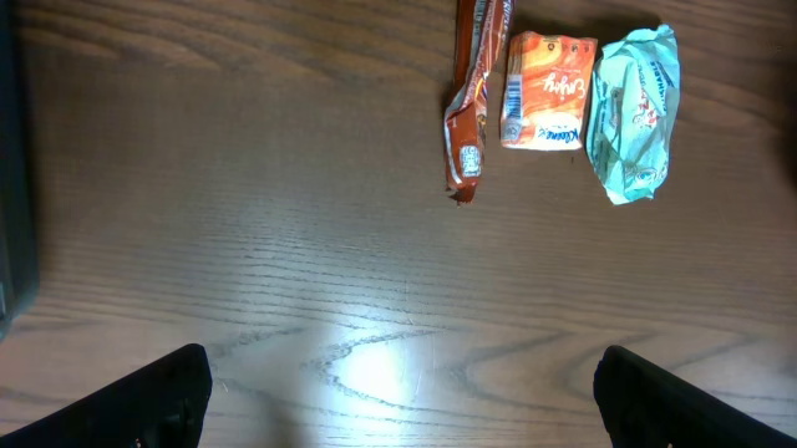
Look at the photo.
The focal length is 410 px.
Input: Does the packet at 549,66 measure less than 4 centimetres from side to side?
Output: No.
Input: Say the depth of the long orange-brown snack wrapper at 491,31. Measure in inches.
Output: Measured from the camera, the long orange-brown snack wrapper at 491,31 is 9.5 inches away.
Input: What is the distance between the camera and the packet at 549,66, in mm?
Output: The distance between the lens and the packet at 549,66 is 257 millimetres.
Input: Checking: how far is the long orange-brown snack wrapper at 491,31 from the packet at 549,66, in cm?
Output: The distance separating the long orange-brown snack wrapper at 491,31 and the packet at 549,66 is roughly 4.6 centimetres.
